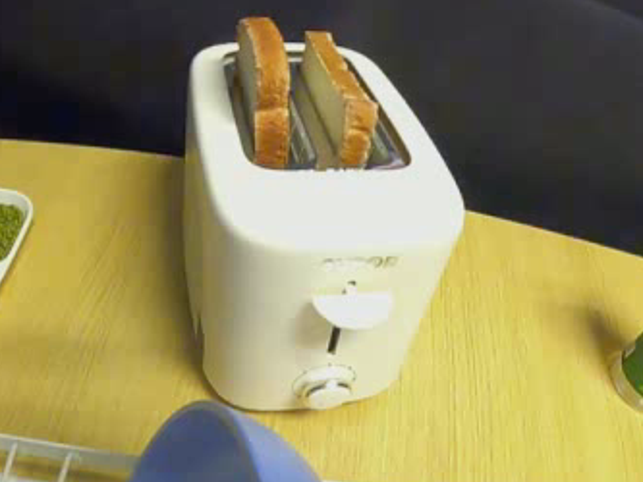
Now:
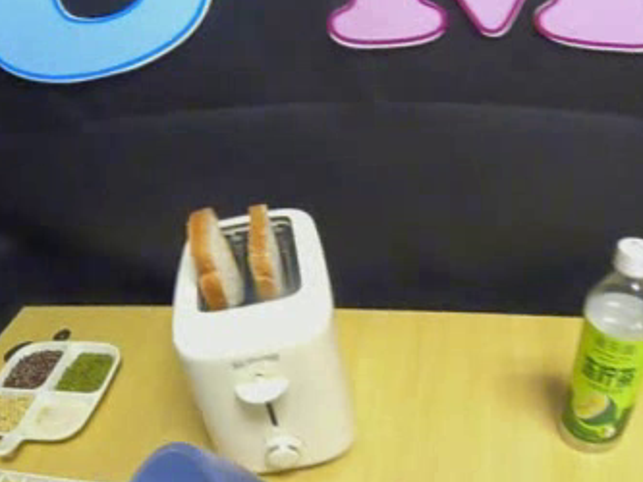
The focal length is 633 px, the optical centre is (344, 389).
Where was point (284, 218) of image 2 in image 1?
[346, 59]
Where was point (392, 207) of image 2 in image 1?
[426, 75]
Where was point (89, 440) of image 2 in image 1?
out of view
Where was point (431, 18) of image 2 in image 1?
out of view
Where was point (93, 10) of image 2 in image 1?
out of view
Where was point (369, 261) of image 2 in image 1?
hidden
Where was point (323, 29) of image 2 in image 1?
out of view
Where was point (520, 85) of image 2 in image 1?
out of view
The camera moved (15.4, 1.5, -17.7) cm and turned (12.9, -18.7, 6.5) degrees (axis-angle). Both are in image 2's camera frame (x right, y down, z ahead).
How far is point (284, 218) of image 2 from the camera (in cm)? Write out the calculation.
Same point in image 1: (346, 59)
Lens distortion: too large to triangulate
Depth by eye ≈ 57.8 cm
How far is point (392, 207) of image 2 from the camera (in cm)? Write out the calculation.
Same point in image 1: (426, 75)
Lens distortion: too large to triangulate
Depth by eye ≈ 68.9 cm
